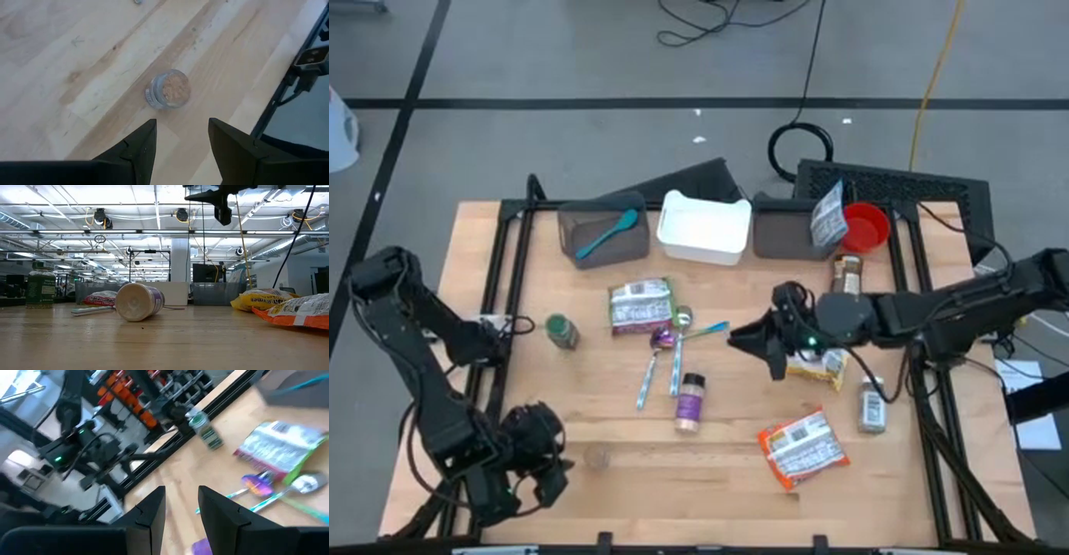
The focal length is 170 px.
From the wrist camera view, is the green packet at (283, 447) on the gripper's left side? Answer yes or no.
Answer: No
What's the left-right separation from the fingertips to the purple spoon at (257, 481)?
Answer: Right 16.1 centimetres
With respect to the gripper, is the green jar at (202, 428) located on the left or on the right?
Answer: Right
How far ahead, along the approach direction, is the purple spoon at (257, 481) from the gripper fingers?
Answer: 18.2 centimetres
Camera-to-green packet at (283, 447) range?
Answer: 31.6 centimetres
